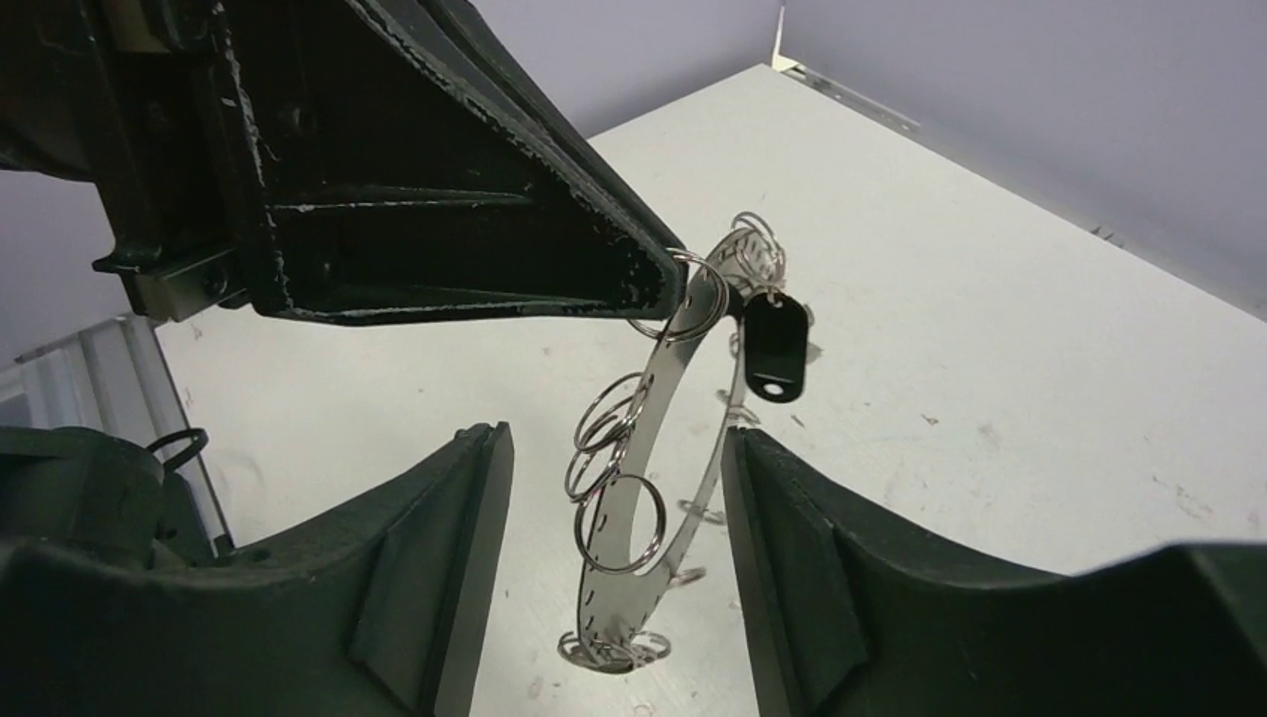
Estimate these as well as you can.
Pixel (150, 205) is 31.1 cm above the tabletop.
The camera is 37.7 cm above the tabletop.
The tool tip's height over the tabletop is 25.1 cm.
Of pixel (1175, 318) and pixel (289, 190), pixel (1175, 318) is lower.
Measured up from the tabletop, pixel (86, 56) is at 33.2 cm.
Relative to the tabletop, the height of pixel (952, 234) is 0.0 cm.
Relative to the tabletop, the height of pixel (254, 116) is 32.1 cm.
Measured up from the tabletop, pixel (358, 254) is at 29.1 cm.
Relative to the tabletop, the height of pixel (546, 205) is 30.2 cm.
